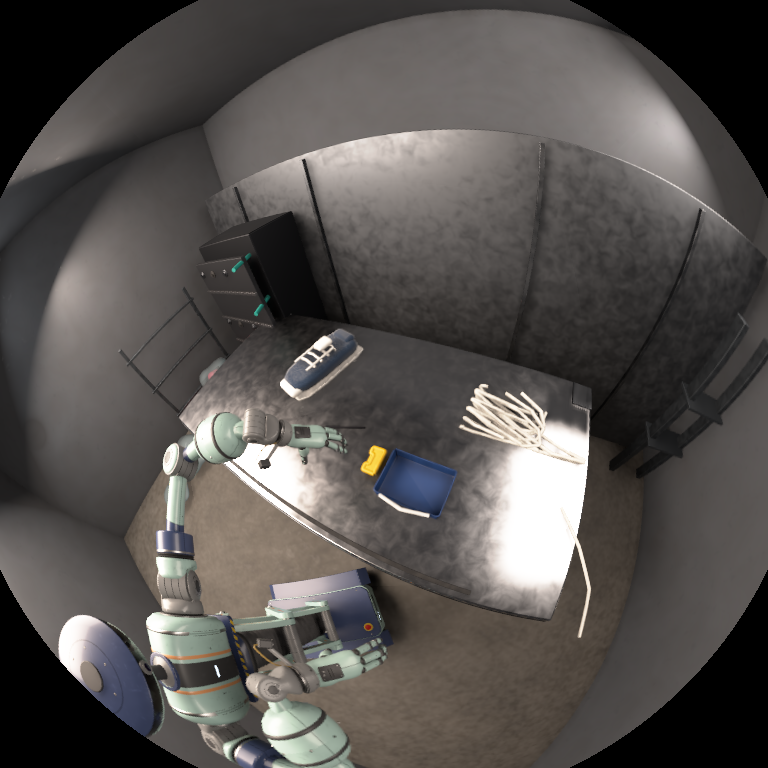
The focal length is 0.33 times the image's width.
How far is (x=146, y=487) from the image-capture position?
1.690 m

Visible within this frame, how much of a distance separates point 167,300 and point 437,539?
8.515ft

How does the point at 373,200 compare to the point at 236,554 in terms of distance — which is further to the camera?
the point at 236,554

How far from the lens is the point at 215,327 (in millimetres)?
2201

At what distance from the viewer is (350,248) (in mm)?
1351

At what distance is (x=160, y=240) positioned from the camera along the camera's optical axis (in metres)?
1.346

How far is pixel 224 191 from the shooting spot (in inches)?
50.55

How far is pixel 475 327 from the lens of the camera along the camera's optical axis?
139.1cm

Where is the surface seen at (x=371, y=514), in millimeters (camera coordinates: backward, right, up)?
(-744, -40, -414)

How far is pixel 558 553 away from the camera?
54.6 cm

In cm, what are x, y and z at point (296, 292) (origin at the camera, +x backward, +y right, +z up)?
(-153.8, -57.0, 59.6)

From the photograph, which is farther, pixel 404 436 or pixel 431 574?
pixel 404 436

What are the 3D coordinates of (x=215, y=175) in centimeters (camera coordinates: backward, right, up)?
(-148.8, -160.3, 198.3)

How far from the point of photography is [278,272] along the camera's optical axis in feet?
4.426

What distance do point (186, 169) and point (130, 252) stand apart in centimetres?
89.4

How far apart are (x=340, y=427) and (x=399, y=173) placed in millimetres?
1144

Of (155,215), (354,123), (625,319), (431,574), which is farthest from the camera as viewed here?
(155,215)

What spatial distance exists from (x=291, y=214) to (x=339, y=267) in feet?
1.545

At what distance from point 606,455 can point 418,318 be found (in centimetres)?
179.6

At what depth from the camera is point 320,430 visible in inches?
24.04

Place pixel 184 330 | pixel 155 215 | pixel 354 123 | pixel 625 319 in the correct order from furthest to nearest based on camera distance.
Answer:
pixel 184 330, pixel 155 215, pixel 354 123, pixel 625 319

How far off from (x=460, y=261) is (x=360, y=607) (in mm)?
1852

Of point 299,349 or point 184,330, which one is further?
point 184,330
